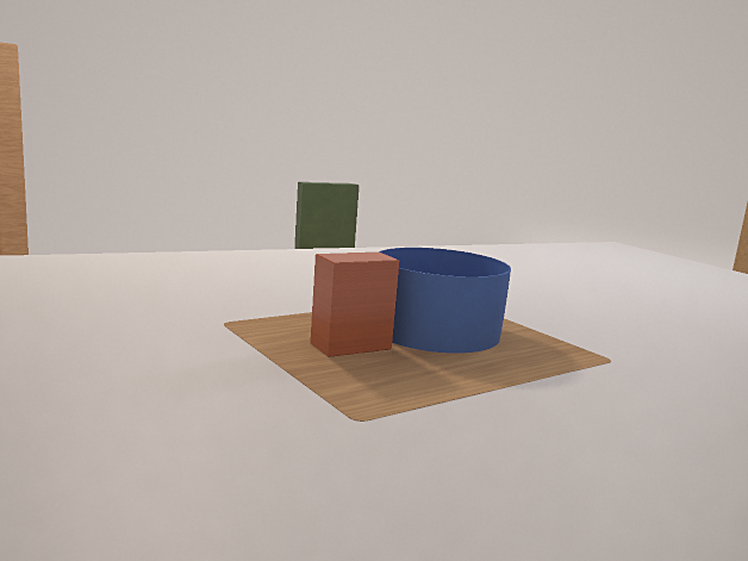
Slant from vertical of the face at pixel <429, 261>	0°
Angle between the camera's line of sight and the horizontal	14°
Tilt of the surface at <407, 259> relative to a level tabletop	90°
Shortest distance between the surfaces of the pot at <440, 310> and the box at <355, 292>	7 millimetres
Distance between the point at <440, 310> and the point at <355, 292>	76 millimetres
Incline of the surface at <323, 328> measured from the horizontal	90°
